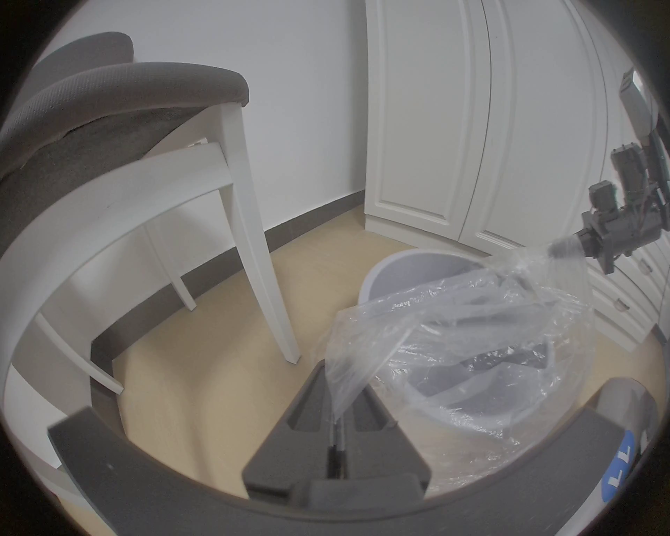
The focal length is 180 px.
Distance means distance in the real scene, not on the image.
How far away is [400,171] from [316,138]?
369 millimetres

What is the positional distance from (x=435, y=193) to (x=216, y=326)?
78.7 centimetres

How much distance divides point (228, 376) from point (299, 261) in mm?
428

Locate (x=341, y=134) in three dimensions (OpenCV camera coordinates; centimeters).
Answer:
(3.4, -64.6, 74.4)

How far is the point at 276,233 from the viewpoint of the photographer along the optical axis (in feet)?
2.259

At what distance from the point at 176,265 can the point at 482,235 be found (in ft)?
3.171

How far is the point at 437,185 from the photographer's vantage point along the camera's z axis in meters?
0.524

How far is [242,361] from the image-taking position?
1.135 feet

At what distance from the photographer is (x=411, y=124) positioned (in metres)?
0.462

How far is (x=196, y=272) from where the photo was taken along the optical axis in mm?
471

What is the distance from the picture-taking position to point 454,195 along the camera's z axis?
50.4cm

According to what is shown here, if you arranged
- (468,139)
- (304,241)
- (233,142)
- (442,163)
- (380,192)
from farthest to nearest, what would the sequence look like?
(304,241) > (380,192) > (442,163) > (468,139) > (233,142)

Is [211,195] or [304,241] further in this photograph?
[304,241]

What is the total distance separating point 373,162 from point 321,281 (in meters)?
0.484

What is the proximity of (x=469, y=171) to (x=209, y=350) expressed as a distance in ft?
2.876

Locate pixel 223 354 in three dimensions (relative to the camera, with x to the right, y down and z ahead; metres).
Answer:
(-0.259, 0.198, 0.355)

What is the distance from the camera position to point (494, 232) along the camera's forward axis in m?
0.469

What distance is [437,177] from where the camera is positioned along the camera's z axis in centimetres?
50.9

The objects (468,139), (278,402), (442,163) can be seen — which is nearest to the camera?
(278,402)

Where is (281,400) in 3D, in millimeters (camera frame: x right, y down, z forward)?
(-100, 248, 287)

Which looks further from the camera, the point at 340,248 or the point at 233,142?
the point at 340,248

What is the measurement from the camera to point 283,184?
62.3cm

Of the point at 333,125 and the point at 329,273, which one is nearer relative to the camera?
the point at 329,273
